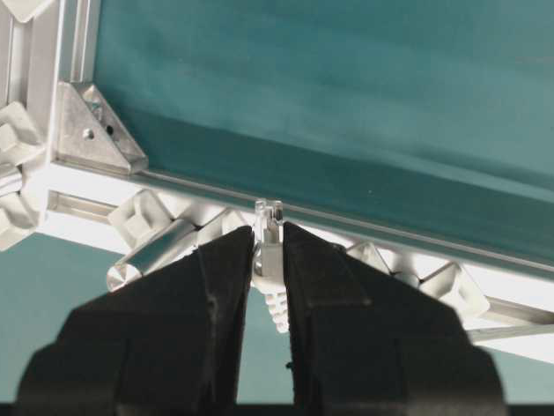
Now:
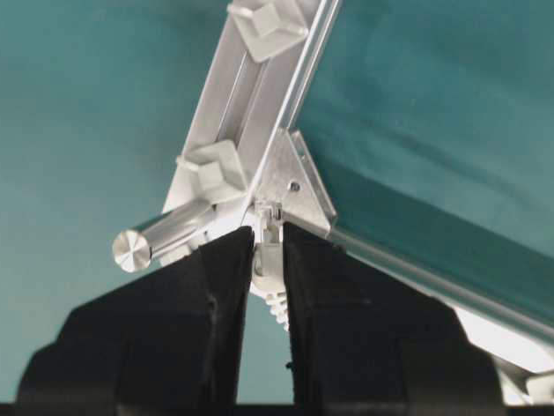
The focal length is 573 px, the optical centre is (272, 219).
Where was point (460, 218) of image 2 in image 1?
[257, 137]
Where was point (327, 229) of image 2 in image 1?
[127, 168]
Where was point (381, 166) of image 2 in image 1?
[178, 103]
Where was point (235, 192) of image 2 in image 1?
[34, 149]
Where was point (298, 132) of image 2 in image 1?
[92, 85]
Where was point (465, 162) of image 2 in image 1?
[249, 84]
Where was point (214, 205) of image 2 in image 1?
[19, 166]
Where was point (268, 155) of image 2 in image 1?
[56, 109]
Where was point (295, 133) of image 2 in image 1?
[90, 86]
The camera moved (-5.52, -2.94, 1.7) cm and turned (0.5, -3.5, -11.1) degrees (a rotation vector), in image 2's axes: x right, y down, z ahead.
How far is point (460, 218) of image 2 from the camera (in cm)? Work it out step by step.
Same point in image 1: (257, 137)
Lens distortion: small
Without the rotation = (257, 137) rotated by (-0.5, 3.5, 11.1) degrees = (307, 144)
Shift in x = 307 - 460 = -153 px
Pixels from centre = 307 - 272 = 35 px
Depth = (focal length * move right - pixels from centre * move ahead) / shift = (573 * (-5.52) - 35 * 1.7) / (-153) = (-3162.96 - 59.5) / (-153) = -3222.46 / (-153) = 21.1 cm
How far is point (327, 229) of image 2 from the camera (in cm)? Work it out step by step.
Same point in image 1: (127, 168)
Lens distortion: small
Without the rotation = (127, 168) rotated by (-0.5, 3.5, 11.1) degrees = (175, 150)
Shift in x = 175 - 327 = -152 px
Pixels from centre = 175 - 272 = -97 px
Depth = (focal length * move right - pixels from centre * move ahead) / shift = (573 * (-5.52) - (-97) * 1.7) / (-152) = (-3162.96 - (-164.9)) / (-152) = -2998.06 / (-152) = 19.7 cm
